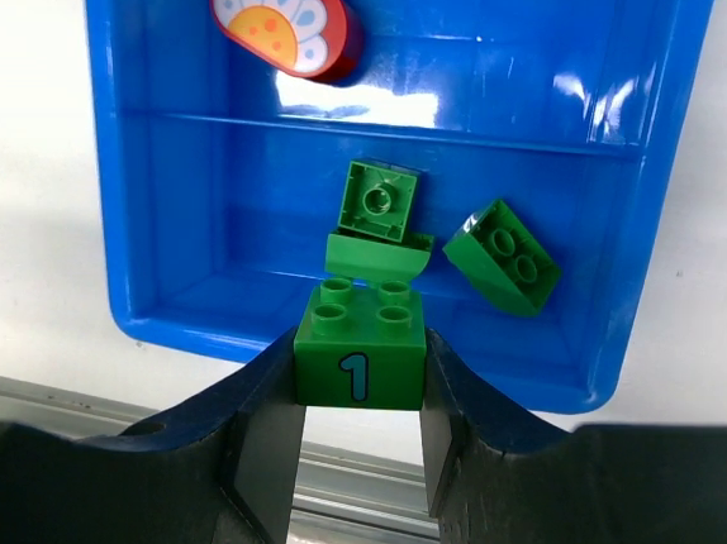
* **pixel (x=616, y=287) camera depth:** 16 cm
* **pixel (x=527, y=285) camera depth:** 22 cm
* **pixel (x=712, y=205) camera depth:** 22 cm
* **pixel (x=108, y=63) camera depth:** 18 cm
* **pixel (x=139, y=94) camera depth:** 19 cm
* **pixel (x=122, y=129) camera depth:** 18 cm
